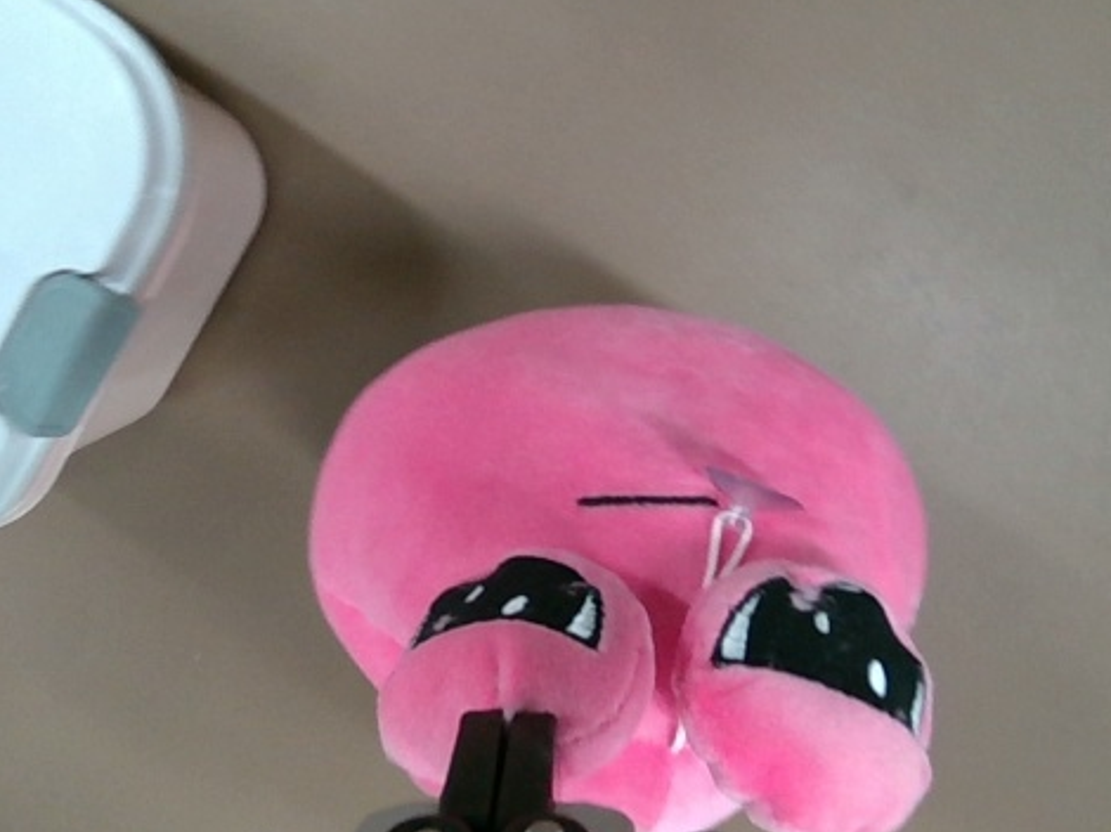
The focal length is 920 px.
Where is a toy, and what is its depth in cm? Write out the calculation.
Location: (611, 452)
Opposite edges: (311, 563), (925, 585)
Size in pixels = sqrt((925 - 311)^2 + (585 - 563)^2) = 614 px
Physical size ≈ 15.1 cm
Distance from the camera = focal length * physical size / size in pixels = 920 * 15.1 / 614 = 22.6 cm
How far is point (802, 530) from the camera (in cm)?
21.0
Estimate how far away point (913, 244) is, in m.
0.463
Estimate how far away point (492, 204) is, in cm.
48.4
